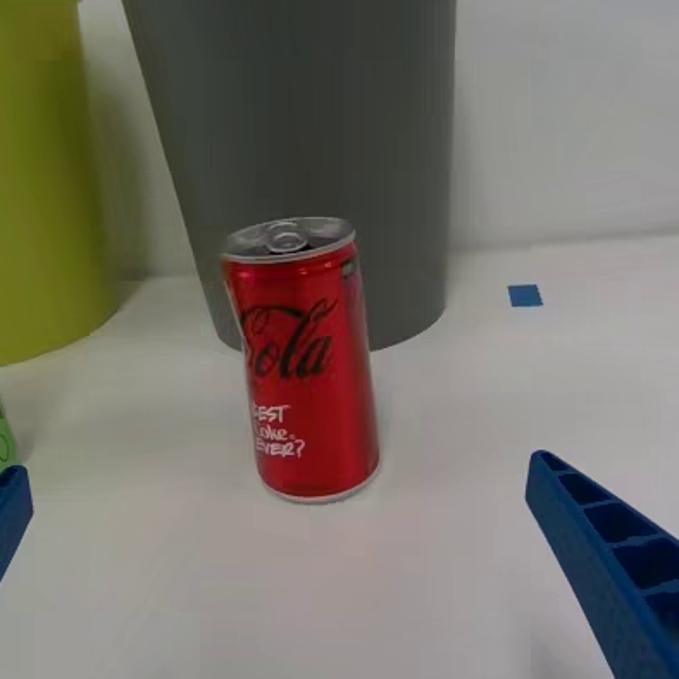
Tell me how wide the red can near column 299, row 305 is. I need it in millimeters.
Approx. 47 millimeters

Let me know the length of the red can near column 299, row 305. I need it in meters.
Approx. 0.111 meters

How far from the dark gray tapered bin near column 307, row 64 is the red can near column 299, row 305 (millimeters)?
Approx. 146 millimeters

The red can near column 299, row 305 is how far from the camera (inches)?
Approx. 9.4 inches

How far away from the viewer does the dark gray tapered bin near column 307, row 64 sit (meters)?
Approx. 0.329 meters

